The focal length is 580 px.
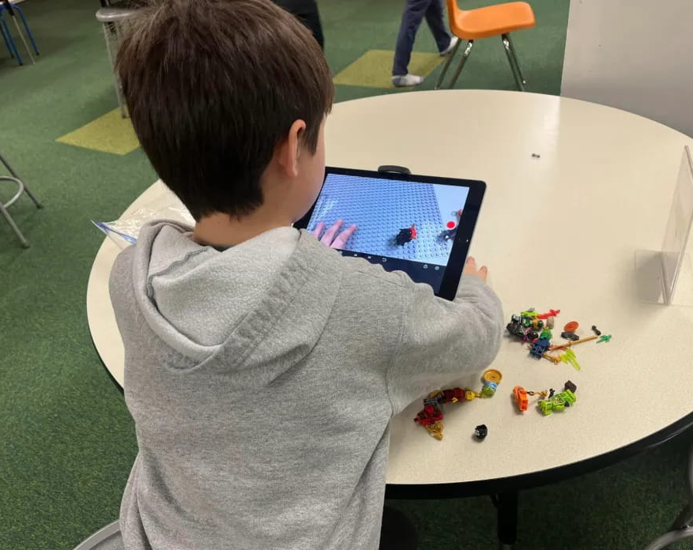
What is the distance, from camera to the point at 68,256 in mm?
2329

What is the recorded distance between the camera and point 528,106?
4.68ft

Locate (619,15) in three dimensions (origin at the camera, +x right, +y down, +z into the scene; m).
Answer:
(0.75, -0.72, 1.60)

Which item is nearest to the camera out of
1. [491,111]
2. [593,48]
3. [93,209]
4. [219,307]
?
[219,307]

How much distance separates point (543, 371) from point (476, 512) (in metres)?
0.70

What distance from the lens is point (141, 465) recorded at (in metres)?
0.66

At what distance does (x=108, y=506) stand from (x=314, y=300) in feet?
3.92

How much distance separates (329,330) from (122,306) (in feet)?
0.79

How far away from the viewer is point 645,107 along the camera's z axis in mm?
1736

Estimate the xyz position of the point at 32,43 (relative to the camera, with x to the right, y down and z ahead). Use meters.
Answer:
(-2.58, -1.90, 4.70)

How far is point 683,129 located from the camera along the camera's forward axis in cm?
173

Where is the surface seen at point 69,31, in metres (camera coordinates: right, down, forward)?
(-2.40, -2.11, 4.97)

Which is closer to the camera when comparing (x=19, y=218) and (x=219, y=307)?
(x=219, y=307)

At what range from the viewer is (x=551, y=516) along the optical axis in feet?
4.31

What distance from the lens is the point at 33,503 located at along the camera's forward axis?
147 cm

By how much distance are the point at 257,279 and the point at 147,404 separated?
20cm

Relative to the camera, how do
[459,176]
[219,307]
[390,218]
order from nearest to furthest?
[219,307] < [390,218] < [459,176]

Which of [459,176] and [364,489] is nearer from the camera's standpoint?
[364,489]

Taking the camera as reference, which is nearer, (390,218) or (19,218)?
(390,218)

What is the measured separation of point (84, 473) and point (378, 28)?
377 centimetres

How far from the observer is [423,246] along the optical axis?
83 centimetres

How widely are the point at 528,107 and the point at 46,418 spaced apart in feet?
5.20

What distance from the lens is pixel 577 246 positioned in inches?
38.7
